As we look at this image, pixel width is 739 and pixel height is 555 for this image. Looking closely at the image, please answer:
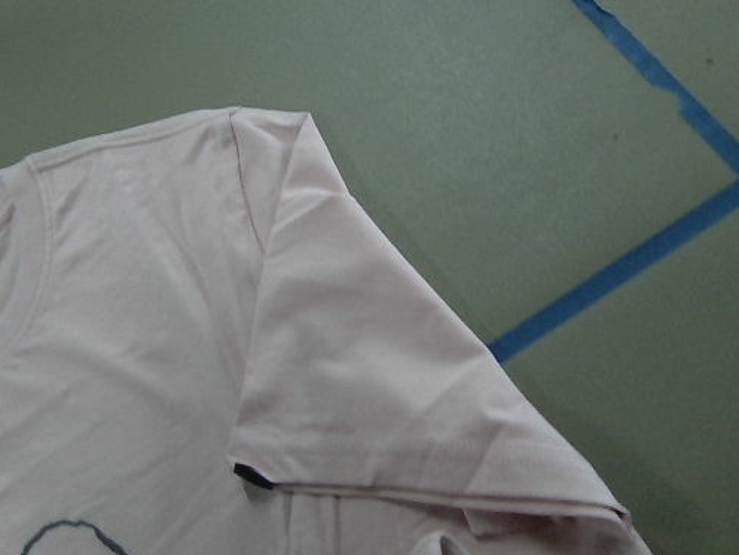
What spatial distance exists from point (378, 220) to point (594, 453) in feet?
0.466

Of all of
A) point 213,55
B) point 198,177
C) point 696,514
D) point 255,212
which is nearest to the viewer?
point 696,514

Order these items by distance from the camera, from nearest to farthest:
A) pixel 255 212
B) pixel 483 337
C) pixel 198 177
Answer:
pixel 483 337
pixel 255 212
pixel 198 177

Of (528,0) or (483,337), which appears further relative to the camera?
(528,0)

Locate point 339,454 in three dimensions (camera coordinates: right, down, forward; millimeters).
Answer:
(-13, 77, 303)

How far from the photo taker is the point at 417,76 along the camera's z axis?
13.91 inches

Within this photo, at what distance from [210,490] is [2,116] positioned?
0.275 m

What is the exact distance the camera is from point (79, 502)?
333 millimetres

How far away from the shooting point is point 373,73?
0.361m

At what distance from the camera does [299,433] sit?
0.310 meters

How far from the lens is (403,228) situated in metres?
0.329

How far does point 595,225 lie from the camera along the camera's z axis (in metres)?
0.304

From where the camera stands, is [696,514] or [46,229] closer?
[696,514]

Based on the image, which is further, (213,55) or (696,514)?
(213,55)

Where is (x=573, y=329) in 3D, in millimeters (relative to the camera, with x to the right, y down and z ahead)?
(87, 22, 294)

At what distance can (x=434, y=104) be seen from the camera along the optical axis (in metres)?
0.345

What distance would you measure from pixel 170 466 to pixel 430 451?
0.412 feet

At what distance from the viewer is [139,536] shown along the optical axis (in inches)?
12.55

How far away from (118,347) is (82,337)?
23mm

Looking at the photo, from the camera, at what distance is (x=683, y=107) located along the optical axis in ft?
1.012

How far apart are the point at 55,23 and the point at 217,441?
0.299m

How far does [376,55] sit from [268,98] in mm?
64

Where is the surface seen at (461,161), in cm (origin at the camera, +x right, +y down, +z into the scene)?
(4.5, -5.6, 33.2)
